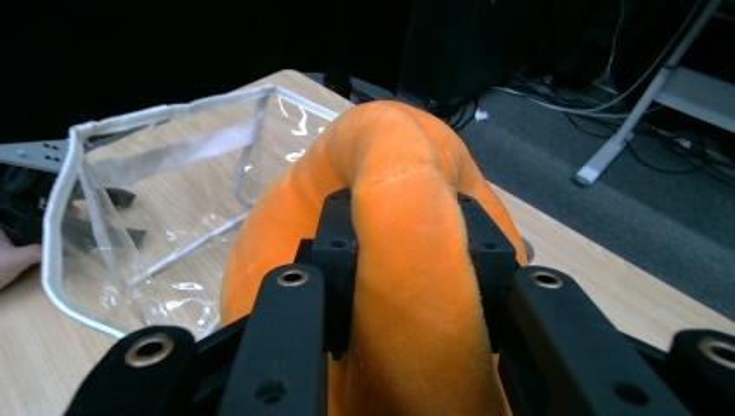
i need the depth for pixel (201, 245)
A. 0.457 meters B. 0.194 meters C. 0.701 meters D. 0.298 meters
A
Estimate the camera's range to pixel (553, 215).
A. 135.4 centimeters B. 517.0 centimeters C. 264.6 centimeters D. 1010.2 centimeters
A
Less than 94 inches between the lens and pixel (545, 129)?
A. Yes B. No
A
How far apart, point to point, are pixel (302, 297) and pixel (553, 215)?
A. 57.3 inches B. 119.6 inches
A
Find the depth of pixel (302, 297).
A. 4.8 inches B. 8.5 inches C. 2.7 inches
C
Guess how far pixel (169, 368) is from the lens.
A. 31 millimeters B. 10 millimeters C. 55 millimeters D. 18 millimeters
C
